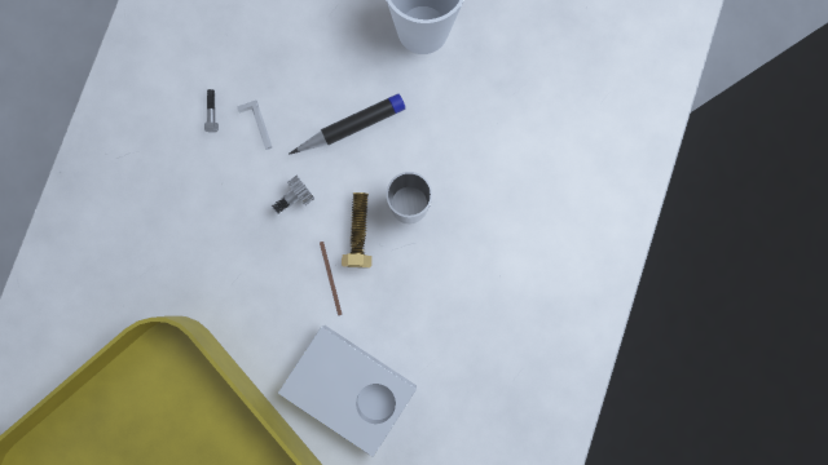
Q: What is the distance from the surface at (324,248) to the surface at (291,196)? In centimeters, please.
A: about 5.9 centimeters
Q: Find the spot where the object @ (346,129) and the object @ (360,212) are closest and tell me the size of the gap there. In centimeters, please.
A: about 5.4 centimeters
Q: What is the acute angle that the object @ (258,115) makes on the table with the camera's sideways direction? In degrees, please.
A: about 71 deg
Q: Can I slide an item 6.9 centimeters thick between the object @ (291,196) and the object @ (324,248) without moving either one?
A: no
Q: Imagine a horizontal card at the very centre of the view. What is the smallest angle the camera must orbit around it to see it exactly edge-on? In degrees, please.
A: about 84 deg
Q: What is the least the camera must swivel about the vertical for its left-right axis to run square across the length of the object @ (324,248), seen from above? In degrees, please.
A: about 18 deg
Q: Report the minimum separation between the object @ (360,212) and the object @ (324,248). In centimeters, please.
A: about 1.6 centimeters
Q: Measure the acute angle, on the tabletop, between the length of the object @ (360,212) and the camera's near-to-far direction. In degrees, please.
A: about 0 deg
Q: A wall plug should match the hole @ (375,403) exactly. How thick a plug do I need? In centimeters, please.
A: about 3.6 centimeters
